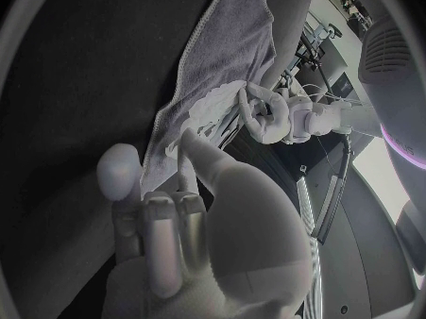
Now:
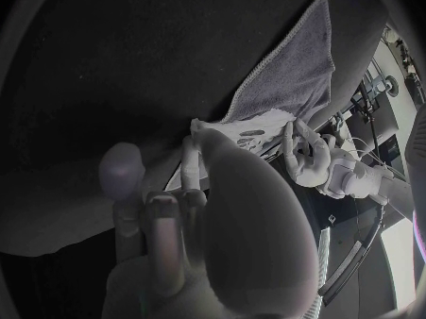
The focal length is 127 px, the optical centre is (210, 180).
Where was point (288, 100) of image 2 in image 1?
[235, 60]
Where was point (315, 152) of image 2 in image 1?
[273, 107]
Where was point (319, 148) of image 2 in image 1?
[276, 102]
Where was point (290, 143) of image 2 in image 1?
[247, 109]
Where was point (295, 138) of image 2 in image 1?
[250, 102]
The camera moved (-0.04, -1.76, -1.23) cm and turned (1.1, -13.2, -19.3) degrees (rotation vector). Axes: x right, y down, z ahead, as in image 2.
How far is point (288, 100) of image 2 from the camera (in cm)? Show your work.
Match in image 1: (235, 60)
Lens distortion: too large to triangulate
Depth by eye ≈ 13.2 cm
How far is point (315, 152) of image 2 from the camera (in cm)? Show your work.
Match in image 1: (273, 107)
Lens distortion: too large to triangulate
Depth by eye ≈ 21.7 cm
